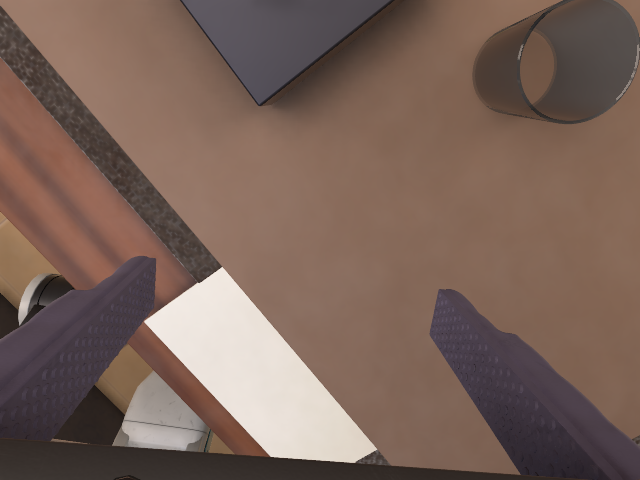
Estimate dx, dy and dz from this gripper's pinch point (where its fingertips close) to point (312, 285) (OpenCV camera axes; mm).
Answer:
(3, 16, 212)

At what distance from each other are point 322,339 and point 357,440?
0.13m

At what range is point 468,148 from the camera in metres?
0.38

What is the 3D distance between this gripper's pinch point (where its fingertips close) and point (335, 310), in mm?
224

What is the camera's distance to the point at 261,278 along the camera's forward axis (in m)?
0.42

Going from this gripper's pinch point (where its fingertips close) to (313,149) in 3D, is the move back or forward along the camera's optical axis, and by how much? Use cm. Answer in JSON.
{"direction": "forward", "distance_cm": 17.3}

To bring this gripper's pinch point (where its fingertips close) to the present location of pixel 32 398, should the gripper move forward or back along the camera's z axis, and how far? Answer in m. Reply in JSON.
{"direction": "back", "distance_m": 0.101}

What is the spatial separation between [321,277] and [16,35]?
0.32 m

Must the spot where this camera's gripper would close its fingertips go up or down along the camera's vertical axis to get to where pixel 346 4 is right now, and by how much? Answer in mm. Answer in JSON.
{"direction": "up", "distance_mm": 180}

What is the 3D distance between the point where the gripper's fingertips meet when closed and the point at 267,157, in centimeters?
20.4

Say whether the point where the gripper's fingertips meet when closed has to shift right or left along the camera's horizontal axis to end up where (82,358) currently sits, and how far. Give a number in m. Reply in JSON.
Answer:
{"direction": "left", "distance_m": 0.059}

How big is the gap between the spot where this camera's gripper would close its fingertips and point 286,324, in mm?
232

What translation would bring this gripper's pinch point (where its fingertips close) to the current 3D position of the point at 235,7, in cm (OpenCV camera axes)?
(-4.5, -17.9, 8.6)

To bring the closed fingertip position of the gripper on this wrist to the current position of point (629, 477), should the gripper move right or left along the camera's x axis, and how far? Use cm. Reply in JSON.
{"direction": "right", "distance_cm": 7.6}

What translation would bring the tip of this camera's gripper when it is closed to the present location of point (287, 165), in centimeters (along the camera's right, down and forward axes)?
(-1.8, -9.1, 17.8)

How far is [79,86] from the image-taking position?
0.37 m

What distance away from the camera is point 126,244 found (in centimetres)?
42.4

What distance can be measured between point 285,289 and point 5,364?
1.041 ft

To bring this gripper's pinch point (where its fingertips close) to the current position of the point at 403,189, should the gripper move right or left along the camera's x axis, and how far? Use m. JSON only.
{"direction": "right", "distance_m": 0.083}

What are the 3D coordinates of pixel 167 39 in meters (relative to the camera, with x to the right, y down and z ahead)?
(-0.122, -0.160, 0.355)
